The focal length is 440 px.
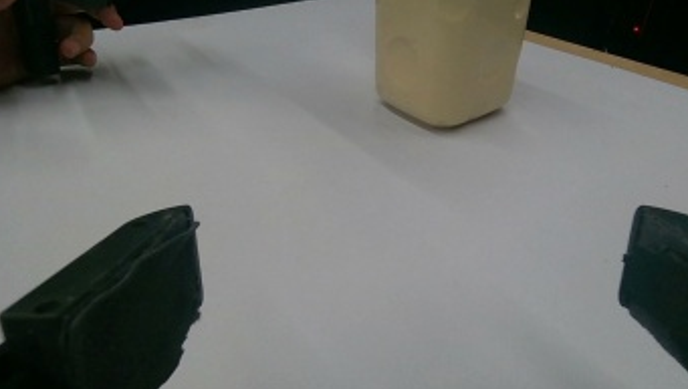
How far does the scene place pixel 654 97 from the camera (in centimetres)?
33.5

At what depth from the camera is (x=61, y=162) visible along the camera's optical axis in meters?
0.280

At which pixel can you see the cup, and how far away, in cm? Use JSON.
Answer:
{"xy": [448, 29], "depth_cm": 25.2}

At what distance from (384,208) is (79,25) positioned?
1.028ft

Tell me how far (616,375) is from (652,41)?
192.7 cm

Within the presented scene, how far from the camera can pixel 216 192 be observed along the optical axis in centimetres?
25.0

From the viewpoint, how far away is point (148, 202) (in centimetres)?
24.4

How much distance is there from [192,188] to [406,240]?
12.6 centimetres

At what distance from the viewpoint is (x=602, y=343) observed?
0.158m

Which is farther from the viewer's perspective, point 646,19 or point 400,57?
point 646,19

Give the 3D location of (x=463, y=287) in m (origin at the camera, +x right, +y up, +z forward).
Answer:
(0.051, -0.040, 0.184)

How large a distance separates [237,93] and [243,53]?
0.098 metres

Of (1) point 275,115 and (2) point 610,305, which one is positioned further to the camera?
(1) point 275,115

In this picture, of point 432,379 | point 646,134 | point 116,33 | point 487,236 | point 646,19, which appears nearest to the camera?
point 432,379

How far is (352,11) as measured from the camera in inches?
22.32

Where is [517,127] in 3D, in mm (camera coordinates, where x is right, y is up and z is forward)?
(122, 47, 300)

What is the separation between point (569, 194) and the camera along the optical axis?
234mm

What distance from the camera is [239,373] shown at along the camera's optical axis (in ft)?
0.516
